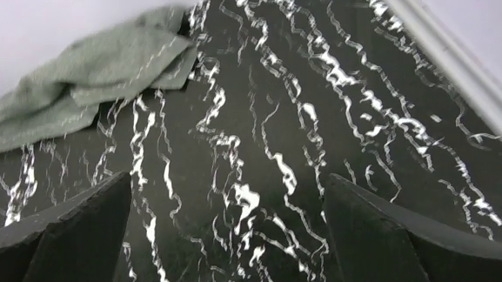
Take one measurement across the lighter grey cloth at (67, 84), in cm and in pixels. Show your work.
Actual size ≈ 11.1 cm
Endpoints: (56, 57), (85, 126)
Size in pixels = √((85 − 56)² + (126 − 57)²) = 75 px
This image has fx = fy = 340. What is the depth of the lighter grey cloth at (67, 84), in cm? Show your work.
Depth = focal length × actual size / size in pixels = 340 × 11.1 / 75 = 50.3 cm
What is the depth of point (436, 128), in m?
0.355
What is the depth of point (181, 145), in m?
0.458
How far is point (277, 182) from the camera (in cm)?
39.0
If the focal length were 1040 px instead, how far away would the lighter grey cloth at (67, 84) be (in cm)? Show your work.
Depth = focal length × actual size / size in pixels = 1040 × 11.1 / 75 = 153.9 cm
